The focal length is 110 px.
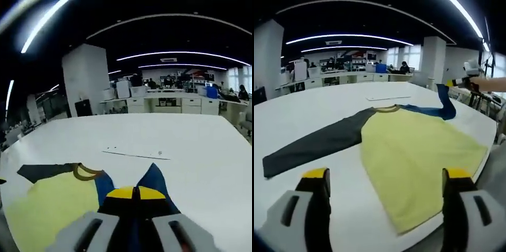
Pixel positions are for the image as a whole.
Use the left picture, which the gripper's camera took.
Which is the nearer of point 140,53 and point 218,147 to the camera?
point 218,147

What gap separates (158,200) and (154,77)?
6.31 m

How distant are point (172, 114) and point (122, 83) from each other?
5.949ft

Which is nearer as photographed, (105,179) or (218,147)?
(105,179)

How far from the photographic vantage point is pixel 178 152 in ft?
1.23

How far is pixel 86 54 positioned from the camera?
2463 millimetres

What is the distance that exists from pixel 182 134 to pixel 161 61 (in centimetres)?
616.6

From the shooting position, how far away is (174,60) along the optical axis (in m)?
4.93

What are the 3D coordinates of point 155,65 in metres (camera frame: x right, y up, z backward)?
(1.551, 3.387, -5.386)

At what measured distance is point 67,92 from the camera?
2972 millimetres

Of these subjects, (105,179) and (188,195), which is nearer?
(188,195)

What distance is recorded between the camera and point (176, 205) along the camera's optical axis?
0.18 metres

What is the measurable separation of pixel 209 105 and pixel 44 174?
242.1 centimetres

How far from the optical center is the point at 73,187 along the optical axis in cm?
26.9

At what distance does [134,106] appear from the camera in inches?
91.18

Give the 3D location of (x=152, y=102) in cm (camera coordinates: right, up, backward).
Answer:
(65.9, 60.6, -275.3)

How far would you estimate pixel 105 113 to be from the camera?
298.7 cm
